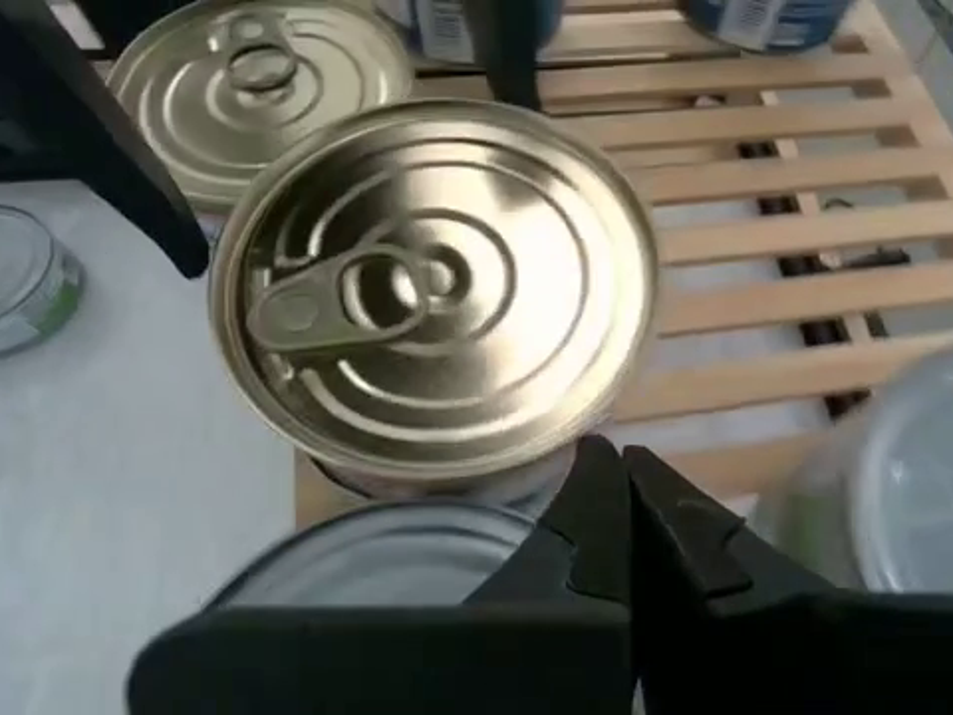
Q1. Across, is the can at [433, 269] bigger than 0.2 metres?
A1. No

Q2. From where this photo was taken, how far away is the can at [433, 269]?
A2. About 0.119 metres

